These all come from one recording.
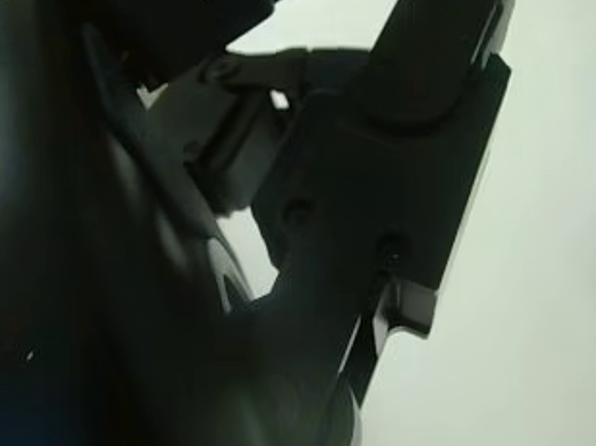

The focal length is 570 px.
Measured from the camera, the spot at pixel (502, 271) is 9.5 in away.
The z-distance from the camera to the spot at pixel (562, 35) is 7.2 in.
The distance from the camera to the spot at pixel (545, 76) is 7.6 in.
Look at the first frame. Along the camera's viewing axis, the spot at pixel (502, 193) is 8.9 in out.
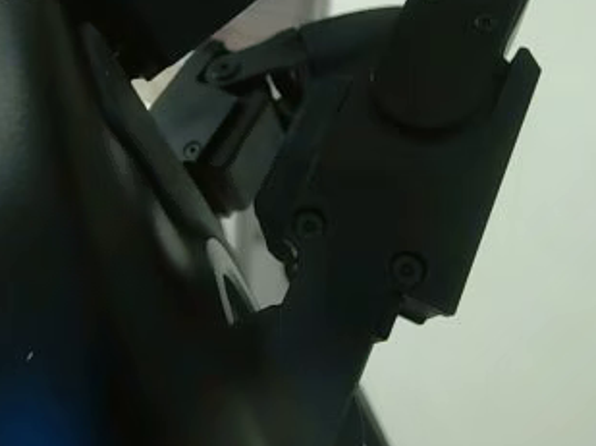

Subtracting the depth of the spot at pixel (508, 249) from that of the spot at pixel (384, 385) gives 10.6 in.
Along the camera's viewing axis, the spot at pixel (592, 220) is 13.9 in out.
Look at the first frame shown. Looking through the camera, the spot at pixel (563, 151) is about 7.8 in away.
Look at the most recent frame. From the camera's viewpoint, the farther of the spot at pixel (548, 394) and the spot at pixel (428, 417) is the spot at pixel (428, 417).
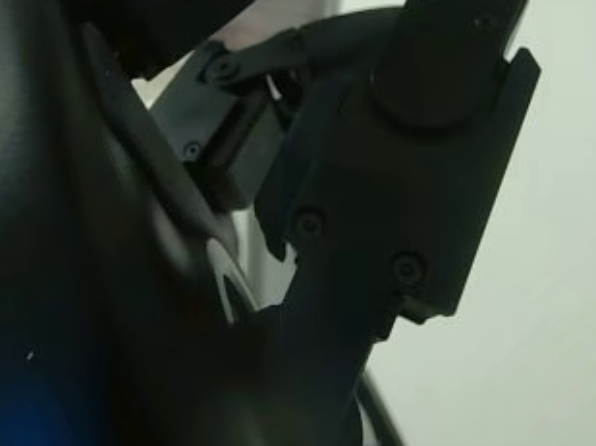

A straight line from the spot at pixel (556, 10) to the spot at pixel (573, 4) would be 0.6 in long.
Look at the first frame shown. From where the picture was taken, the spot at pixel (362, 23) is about 11.0 in away.
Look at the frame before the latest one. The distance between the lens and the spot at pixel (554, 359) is 16.1 in.
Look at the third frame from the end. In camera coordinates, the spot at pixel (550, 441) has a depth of 9.9 in.
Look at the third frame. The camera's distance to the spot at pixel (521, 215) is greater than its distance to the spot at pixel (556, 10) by 3.0 in.
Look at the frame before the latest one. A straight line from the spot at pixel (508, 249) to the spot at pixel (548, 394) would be 3.9 in long.
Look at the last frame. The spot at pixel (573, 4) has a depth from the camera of 13.3 in.
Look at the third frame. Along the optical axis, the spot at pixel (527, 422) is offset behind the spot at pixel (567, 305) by 2.8 in.
